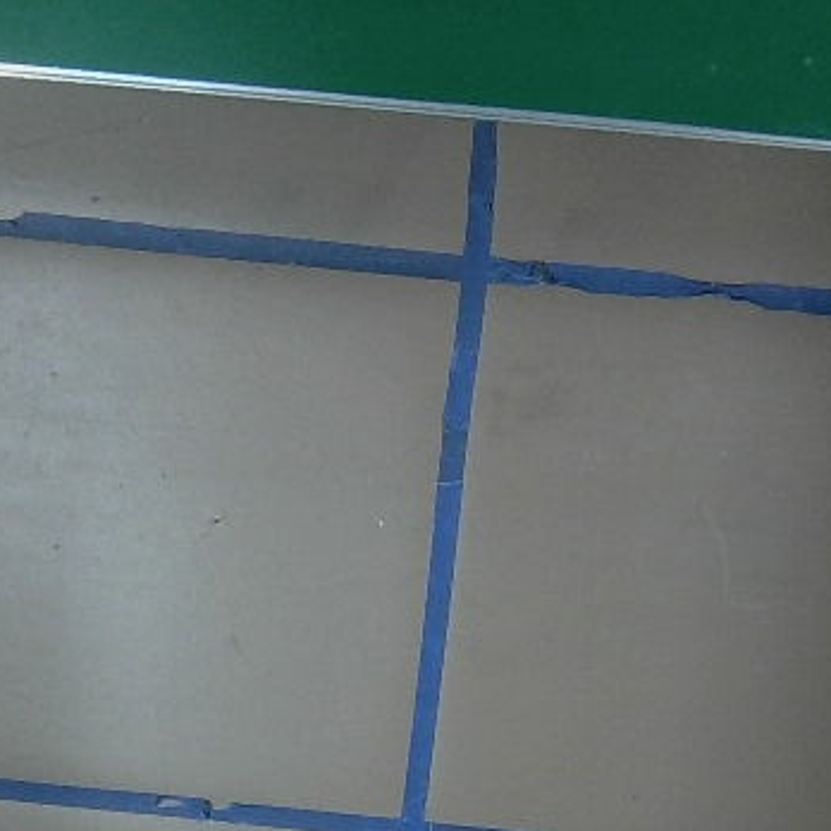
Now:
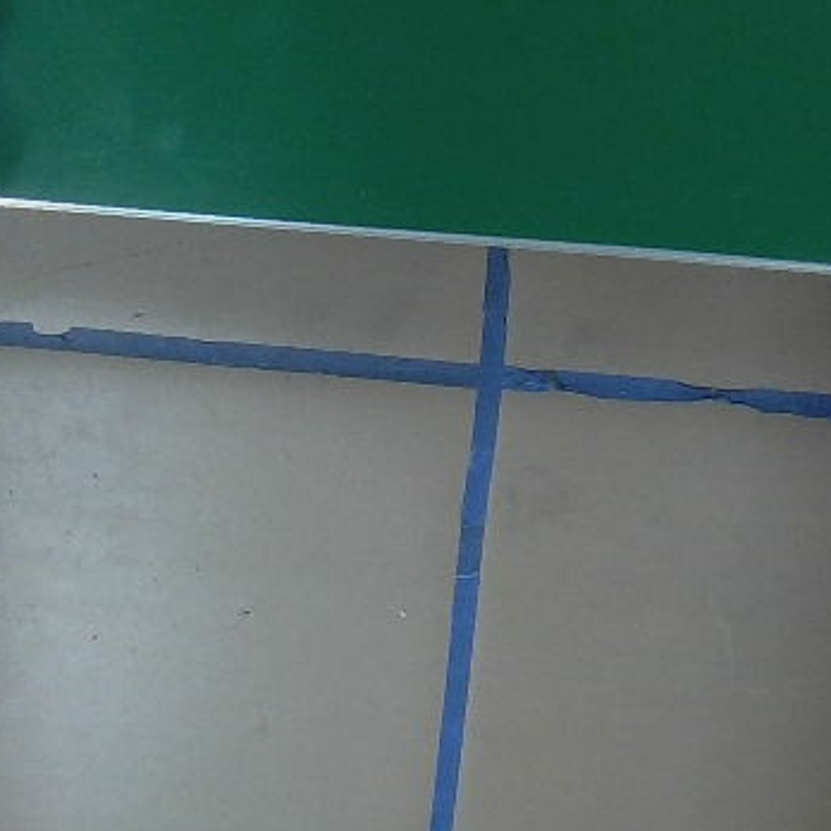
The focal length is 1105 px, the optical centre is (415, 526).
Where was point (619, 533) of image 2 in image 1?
[611, 438]
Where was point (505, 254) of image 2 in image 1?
[491, 130]
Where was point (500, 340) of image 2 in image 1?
[486, 228]
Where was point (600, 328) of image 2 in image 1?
[594, 216]
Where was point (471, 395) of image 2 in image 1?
[455, 288]
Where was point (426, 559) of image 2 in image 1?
[406, 466]
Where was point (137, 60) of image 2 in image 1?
out of view
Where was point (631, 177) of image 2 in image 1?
[630, 39]
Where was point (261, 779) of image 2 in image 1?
[233, 696]
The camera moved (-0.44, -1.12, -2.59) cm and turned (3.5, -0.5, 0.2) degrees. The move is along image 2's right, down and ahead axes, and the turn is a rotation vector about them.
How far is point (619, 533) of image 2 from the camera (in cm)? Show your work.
Match in image 1: (611, 438)
Lens distortion: small
Corrected for the turn = (611, 438) rotated by (-3.5, 0.5, -0.2) degrees = (620, 505)
Shift in y = 505 − 533 = -28 px
Pixels from centre = 505 − 526 = -21 px
Depth = (focal length × move down − pixels from centre × move ahead) / shift = (1105 × (-1.12) − (-21) × (-2.59)) / (-28) = (-1237.6 − 54.39) / (-28) = -1291.99 / (-28) = 46.1 cm
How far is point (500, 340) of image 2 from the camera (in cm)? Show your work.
Match in image 1: (486, 228)
Lens distortion: small
Corrected for the turn = (486, 228) rotated by (-3.5, 0.5, -0.2) degrees = (494, 299)
Shift in y = 299 − 340 = -41 px
Pixels from centre = 299 − 526 = -227 px
Depth = (focal length × move down − pixels from centre × move ahead) / shift = (1105 × (-1.12) − (-227) × (-2.59)) / (-41) = (-1237.6 − 587.93) / (-41) = -1825.53 / (-41) = 44.5 cm
